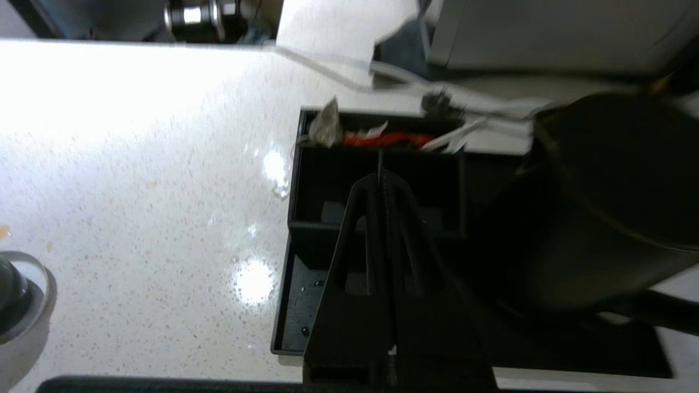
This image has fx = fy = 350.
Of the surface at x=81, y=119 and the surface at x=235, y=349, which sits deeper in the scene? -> The surface at x=81, y=119
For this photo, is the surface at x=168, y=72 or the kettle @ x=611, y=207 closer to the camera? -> The kettle @ x=611, y=207
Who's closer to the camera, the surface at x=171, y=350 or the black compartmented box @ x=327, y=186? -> The surface at x=171, y=350
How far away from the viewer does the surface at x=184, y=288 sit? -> ~0.34 m
